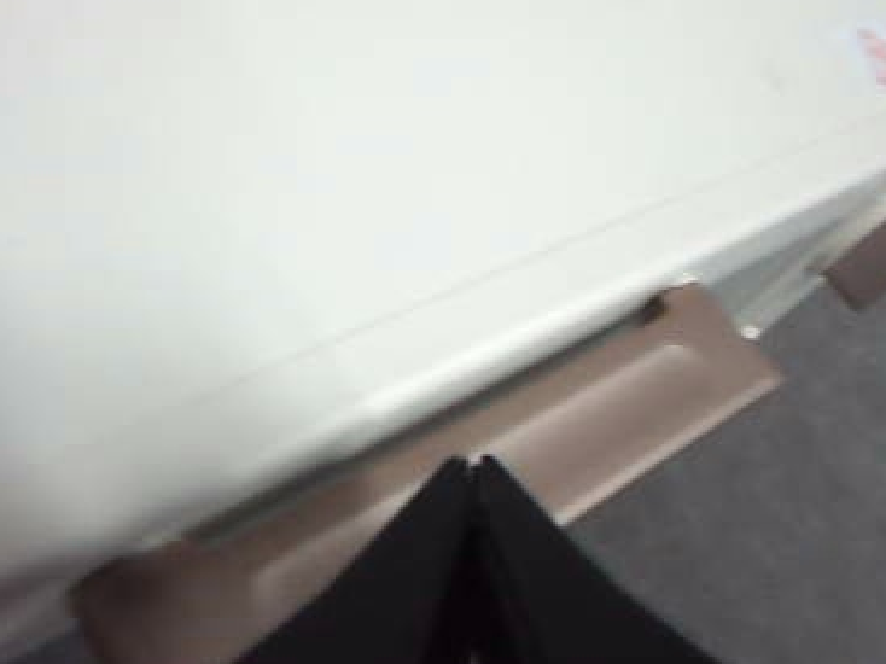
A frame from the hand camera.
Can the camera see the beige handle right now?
Yes.
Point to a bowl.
Can't see any bowl.
